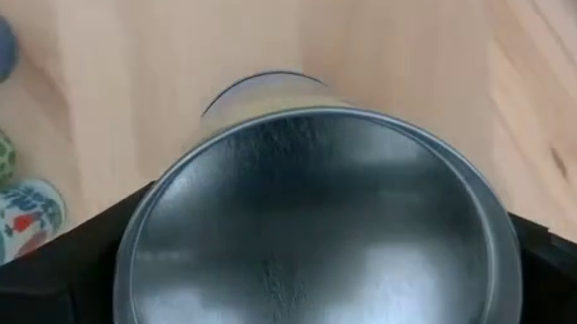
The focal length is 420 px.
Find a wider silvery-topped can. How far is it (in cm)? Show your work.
Position in the image: (319, 239)
Endpoints: (137, 211), (504, 211)
Apparent span = 504 - 137 = 367 px
Real span ≈ 6.1 cm
Depth = focal length × real span / apparent span = 420 × 6.1 / 367 = 7.0 cm
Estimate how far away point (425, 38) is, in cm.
18.2
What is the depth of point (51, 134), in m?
0.36
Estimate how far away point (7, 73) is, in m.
0.35
